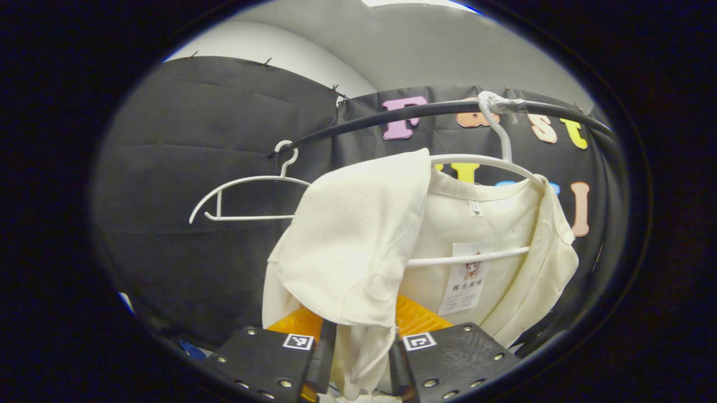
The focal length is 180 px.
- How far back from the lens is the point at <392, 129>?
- 1.033 m.
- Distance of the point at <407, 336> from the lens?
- 0.071 m.
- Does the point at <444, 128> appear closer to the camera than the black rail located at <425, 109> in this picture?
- No.
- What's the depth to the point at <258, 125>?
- 0.722 m.
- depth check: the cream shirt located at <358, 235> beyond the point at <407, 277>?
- No.
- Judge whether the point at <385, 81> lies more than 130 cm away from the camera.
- Yes.
